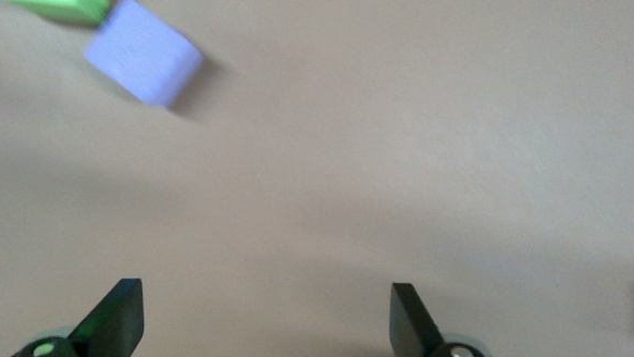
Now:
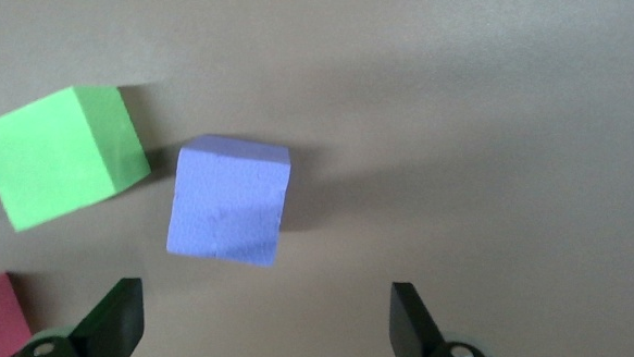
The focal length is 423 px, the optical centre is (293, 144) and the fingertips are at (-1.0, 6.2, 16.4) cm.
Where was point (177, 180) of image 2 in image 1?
[116, 15]
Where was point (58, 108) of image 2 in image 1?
out of view
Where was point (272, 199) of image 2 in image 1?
[166, 56]
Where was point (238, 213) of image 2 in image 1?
[139, 52]
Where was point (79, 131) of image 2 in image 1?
out of view
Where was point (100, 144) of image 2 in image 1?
out of view
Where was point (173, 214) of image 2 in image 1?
[99, 35]
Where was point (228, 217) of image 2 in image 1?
[132, 51]
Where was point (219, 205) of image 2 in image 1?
[130, 41]
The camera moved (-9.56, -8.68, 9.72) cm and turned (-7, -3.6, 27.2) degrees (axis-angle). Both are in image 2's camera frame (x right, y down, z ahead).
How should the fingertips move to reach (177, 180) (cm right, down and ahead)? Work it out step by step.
Same point in image 1: (116, 15)
Lens distortion: small
Without the rotation = (116, 15) rotated by (7, 3.6, -27.2) degrees = (89, 54)
Parallax in y = 54 - 180 = -126 px
Pixels from centre = 54 - 144 = -90 px
Depth = (focal length · move down - pixels from centre · move ahead) / parallax = (423 · (-8.68) - (-90) · 9.72) / (-126) = (-3671.64 - (-874.8)) / (-126) = -2796.84 / (-126) = 22.2 cm
Right of the camera = (x - centre x) · depth / focal length = (177 - 293) · 22.2 / 423 = -6.1 cm
Down from the camera = (y - centre y) · depth / focal length = (180 - 144) · 22.2 / 423 = 1.9 cm
From the fingertips = (right, down, depth) - fingertips = (-6.1, 1.9, 22.2) - (-1.0, 6.2, 16.4) = (-5.1, -4.3, 5.8) cm
Is that point where the fingertips would close? no
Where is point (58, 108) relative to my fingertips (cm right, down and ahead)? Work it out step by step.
Same point in image 1: out of view, so can't triangulate
Depth by eye ≈ 21.5 cm
Right of the camera ≈ -12.1 cm
Down from the camera ≈ -1.8 cm
From the fingertips = (right, down, depth) - fingertips = (-12.1, -1.8, 21.5) - (-1.0, 6.2, 16.4) = (-11.1, -8.0, 5.1) cm
Is that point where the fingertips would close? no
